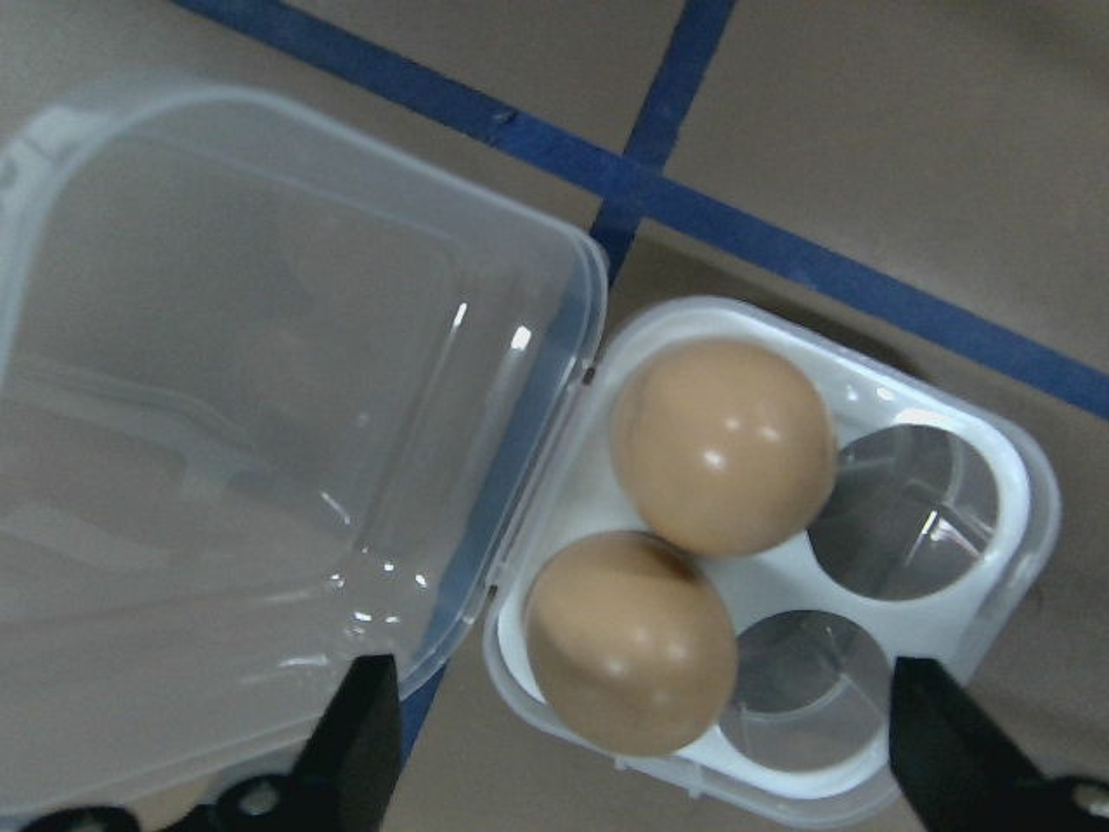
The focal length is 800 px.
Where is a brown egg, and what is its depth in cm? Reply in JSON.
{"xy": [633, 654], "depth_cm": 14.6}
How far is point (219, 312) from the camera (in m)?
0.189
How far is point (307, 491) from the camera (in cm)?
20.2
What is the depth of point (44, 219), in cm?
18.1
